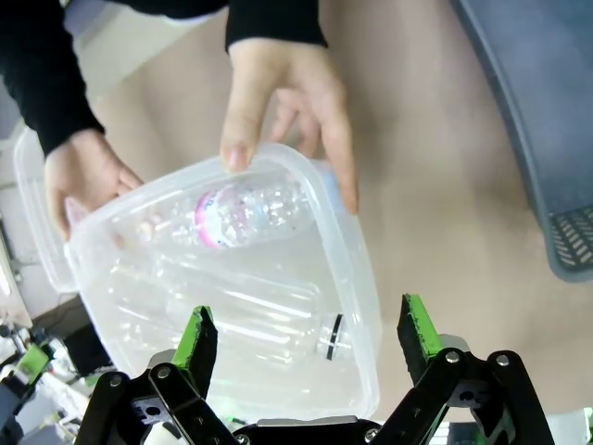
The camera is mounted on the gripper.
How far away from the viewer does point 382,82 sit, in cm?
Approx. 31.2 centimetres.

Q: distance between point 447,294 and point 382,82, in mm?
Approx. 234 millimetres.

